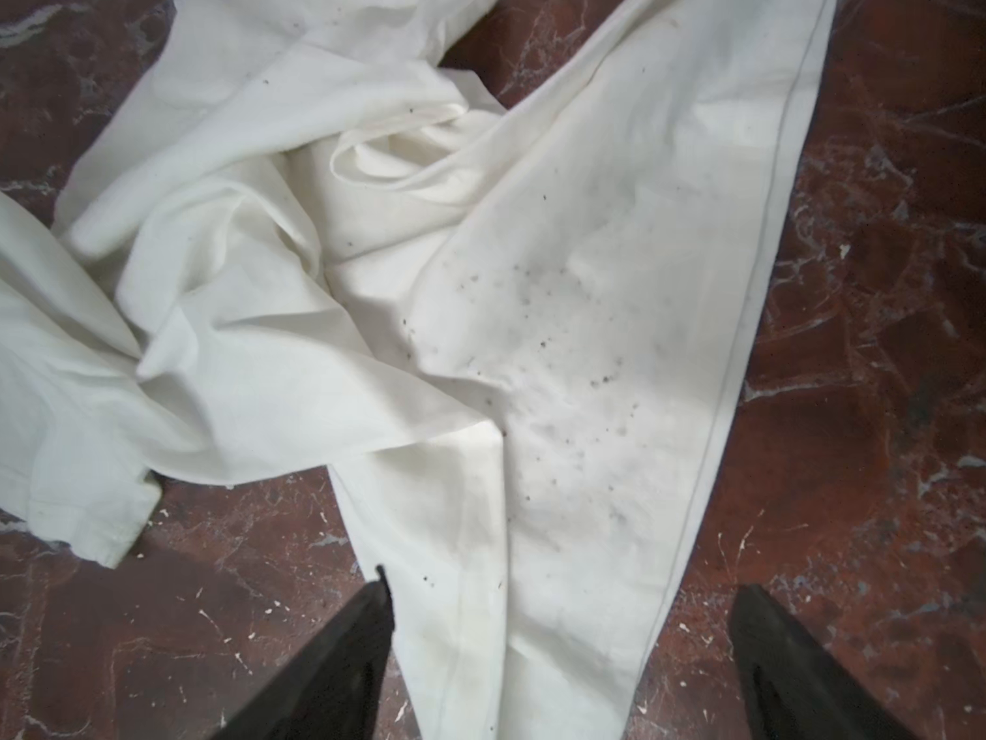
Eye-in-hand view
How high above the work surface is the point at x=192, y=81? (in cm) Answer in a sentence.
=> It's 2.2cm up.
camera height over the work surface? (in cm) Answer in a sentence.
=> The camera is at 21.3cm.
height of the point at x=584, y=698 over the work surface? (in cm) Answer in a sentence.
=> Its height is 0.0cm.
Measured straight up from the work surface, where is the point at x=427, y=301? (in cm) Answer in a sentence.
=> It's 1.8cm up.
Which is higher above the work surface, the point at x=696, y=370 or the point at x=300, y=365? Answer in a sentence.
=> It's the point at x=300, y=365.
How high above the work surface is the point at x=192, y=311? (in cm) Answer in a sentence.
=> Its height is 4.1cm.
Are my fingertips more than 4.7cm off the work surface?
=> Yes
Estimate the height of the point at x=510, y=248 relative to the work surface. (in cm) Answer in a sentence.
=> Its height is 2.1cm.
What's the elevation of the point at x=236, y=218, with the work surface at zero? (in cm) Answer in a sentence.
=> It's 3.6cm up.
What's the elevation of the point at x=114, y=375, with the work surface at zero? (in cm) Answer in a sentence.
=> Its height is 2.8cm.
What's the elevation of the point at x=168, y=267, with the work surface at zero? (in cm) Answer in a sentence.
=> It's 3.1cm up.
